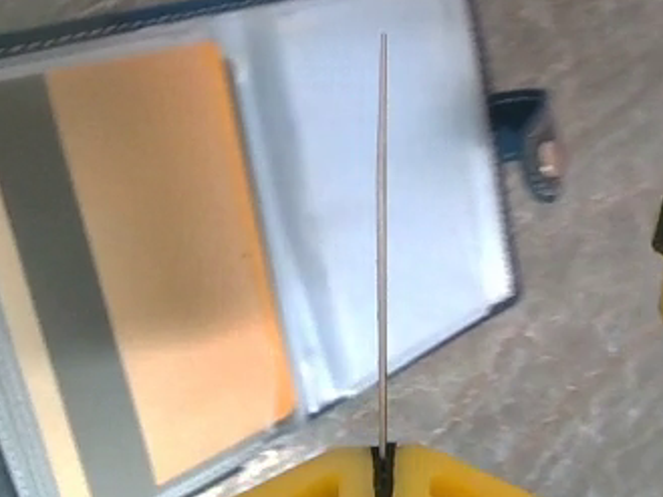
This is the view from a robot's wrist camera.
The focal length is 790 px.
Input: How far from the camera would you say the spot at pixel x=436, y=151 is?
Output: 0.204 m.
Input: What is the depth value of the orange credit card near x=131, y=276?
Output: 0.158 m.
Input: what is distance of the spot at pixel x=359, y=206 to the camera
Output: 0.192 m.
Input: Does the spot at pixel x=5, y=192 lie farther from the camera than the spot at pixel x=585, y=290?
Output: No.
